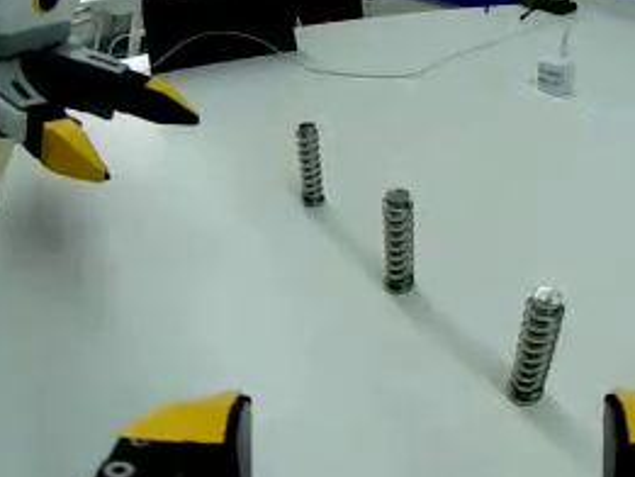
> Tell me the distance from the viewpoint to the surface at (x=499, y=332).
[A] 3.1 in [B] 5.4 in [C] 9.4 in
[C]
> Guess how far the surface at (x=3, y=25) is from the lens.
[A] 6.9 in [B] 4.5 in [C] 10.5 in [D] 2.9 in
[C]
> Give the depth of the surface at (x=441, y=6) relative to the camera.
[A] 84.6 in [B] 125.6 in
[B]
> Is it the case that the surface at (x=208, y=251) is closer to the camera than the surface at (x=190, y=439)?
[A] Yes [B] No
[B]
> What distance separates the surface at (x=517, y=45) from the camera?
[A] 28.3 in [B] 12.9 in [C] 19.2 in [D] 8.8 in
[A]
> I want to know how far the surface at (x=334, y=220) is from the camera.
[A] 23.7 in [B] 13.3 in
[B]
